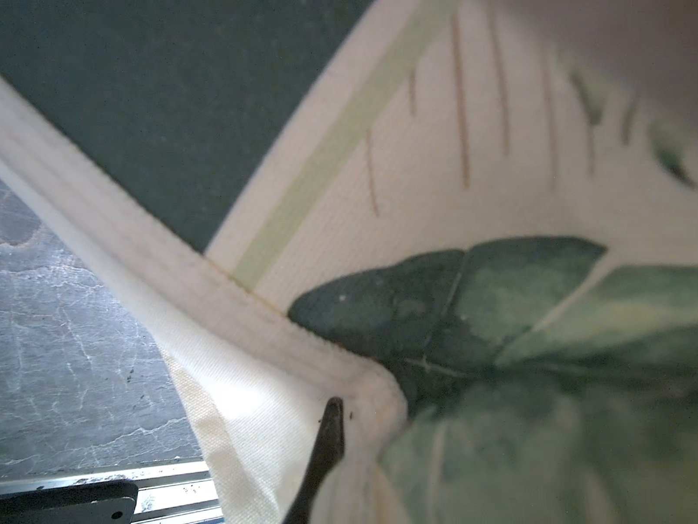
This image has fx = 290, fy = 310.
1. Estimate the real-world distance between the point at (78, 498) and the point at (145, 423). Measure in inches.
~2 inches
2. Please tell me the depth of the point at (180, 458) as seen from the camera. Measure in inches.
It's about 9 inches away.
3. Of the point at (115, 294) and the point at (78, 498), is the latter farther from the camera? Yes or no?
Yes
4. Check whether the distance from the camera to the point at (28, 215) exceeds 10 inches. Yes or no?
No
